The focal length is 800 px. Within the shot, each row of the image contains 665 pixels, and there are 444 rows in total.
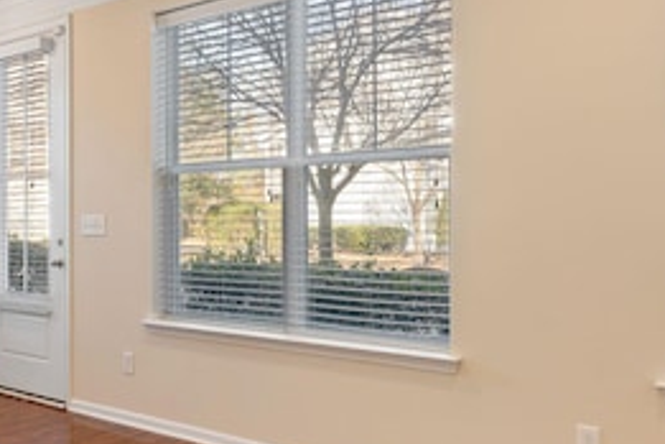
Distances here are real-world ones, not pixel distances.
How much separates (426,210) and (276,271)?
87 cm

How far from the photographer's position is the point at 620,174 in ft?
9.89

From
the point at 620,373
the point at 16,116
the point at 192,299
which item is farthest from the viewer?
the point at 16,116

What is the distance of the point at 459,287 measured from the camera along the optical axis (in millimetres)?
3353

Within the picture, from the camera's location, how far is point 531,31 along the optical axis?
3.20 metres

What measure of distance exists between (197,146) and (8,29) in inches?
72.6

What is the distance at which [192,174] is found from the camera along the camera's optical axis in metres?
4.27

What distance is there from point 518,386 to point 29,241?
3.24m

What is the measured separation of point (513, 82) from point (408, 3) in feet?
2.04

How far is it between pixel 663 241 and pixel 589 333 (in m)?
0.41

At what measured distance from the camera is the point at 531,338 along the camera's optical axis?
10.4ft

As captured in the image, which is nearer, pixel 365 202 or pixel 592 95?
pixel 592 95

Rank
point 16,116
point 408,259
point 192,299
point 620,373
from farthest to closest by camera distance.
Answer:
point 16,116 > point 192,299 > point 408,259 > point 620,373

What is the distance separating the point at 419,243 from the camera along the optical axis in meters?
3.51

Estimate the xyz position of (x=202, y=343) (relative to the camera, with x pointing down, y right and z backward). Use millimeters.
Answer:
(639, -694, -4126)

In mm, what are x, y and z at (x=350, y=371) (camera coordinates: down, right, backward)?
(675, 64, -3628)

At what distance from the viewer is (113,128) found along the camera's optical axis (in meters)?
4.50

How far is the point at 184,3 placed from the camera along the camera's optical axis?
4.21 meters

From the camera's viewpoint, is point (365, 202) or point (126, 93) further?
point (126, 93)

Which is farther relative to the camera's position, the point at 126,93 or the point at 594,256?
the point at 126,93

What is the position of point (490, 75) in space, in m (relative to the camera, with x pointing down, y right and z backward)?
(-0.57, 0.60, -3.29)

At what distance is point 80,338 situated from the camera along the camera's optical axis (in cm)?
463

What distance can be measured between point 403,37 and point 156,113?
4.94 feet
